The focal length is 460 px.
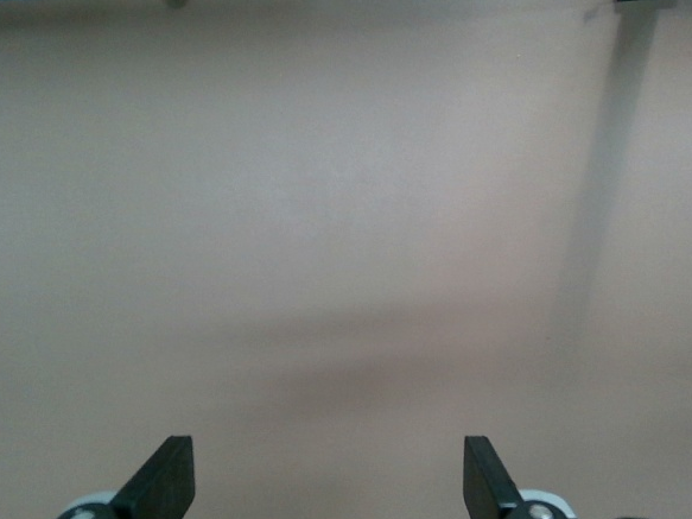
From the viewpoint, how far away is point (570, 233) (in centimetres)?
58.0

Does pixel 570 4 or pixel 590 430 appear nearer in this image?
pixel 570 4

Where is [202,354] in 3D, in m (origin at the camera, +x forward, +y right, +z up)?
(0.590, -0.184, -0.122)

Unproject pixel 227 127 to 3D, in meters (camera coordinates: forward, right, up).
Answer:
(0.565, -0.144, 0.160)

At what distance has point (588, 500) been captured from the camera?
0.61 meters

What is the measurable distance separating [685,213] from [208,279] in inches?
24.29

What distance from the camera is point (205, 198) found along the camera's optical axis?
0.57m

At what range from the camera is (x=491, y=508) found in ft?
0.38

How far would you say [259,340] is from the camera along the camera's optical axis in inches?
23.23

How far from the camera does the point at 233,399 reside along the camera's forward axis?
1.953ft

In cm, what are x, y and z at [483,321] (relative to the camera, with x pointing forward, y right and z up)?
(58.9, 17.8, -8.0)

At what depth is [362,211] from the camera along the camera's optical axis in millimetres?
576

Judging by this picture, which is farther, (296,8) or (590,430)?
(590,430)

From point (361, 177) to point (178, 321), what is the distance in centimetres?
29.3

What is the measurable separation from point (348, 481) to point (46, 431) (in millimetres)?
397

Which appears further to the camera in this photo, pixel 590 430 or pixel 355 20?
pixel 590 430

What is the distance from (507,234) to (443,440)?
0.28 metres

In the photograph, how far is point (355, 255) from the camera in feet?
1.91

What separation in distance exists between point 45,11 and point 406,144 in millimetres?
450

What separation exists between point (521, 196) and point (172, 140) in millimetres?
437

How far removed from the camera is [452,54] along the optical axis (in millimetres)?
559
